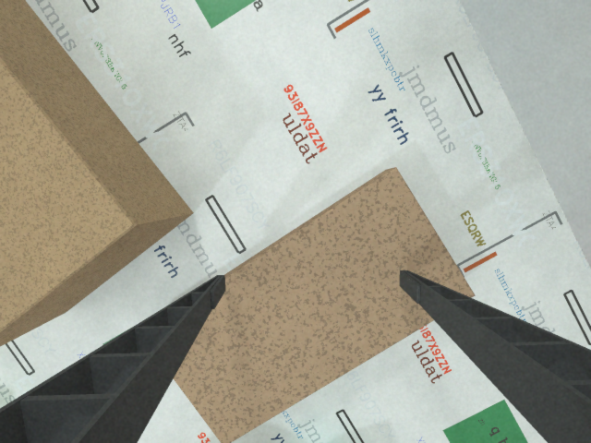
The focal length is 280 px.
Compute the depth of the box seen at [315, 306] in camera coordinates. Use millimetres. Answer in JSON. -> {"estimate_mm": 173}
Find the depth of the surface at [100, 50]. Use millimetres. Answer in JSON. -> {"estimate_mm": 179}
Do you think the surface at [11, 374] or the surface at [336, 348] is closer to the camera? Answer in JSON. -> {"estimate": "surface at [336, 348]"}
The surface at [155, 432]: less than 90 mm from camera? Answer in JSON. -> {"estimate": false}
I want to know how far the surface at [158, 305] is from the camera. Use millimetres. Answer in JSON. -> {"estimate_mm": 196}
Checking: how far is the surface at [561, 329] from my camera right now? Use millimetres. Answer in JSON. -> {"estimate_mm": 195}
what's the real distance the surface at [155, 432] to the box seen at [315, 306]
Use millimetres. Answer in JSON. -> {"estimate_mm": 156}
